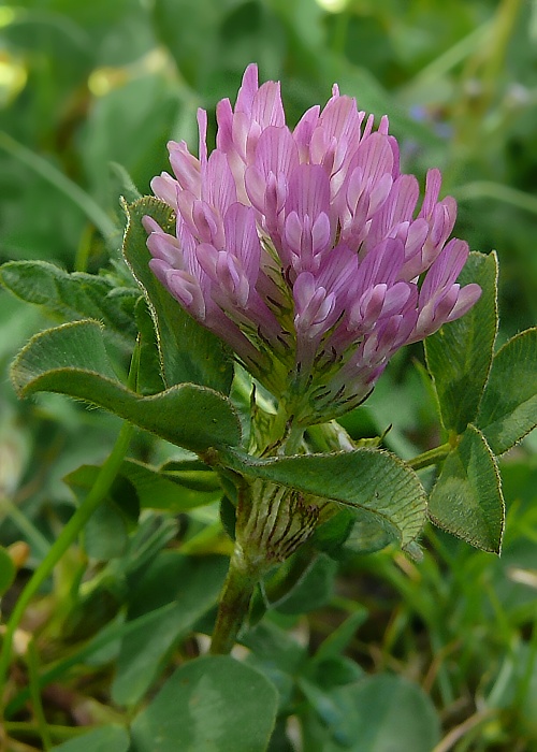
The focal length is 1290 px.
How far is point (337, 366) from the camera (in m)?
0.10
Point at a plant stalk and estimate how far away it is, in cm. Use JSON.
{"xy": [233, 604], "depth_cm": 11.7}
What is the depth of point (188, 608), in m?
0.13
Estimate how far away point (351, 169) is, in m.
0.10
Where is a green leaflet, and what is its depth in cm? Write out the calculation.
Location: (101, 388)
Edges: (24, 349), (238, 437)
Size in the image = sqrt((238 - 24)^2 + (437 - 349)^2) = 231 px
Real size: about 1.8 cm
Distance from the camera = focal length * real size / size in the image = 1290 * 1.8 / 231 = 10.1 cm
